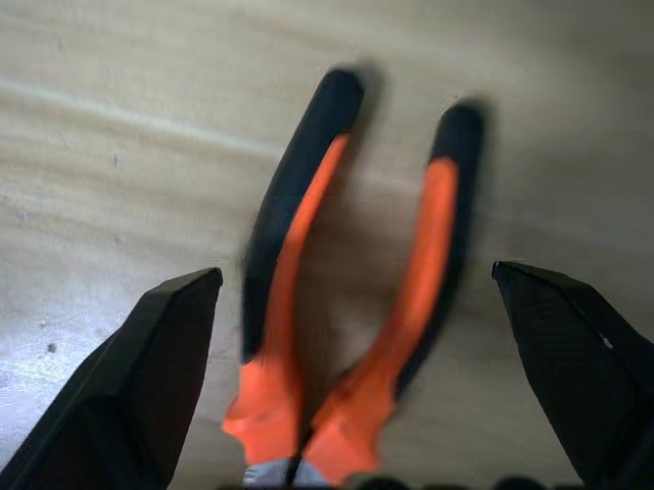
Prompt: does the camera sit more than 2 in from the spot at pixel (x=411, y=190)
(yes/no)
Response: Yes

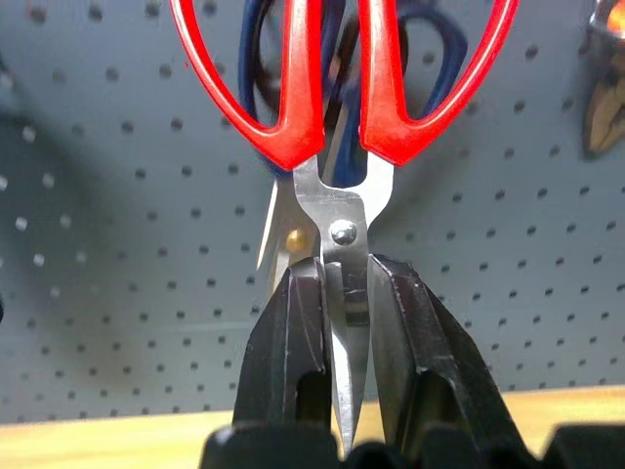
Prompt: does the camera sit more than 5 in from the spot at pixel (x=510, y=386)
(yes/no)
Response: Yes

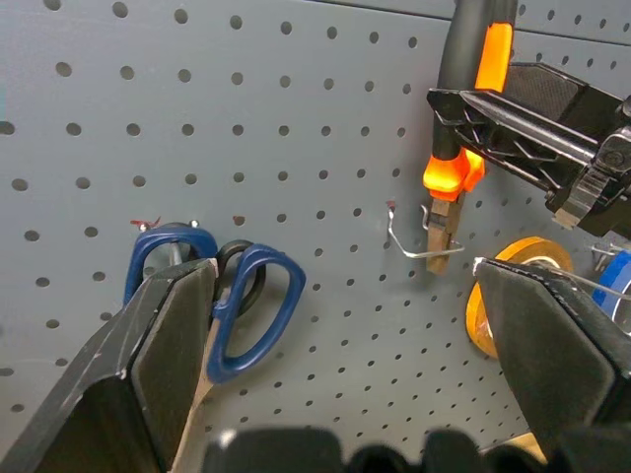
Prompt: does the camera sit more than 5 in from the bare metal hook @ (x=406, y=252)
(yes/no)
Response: Yes

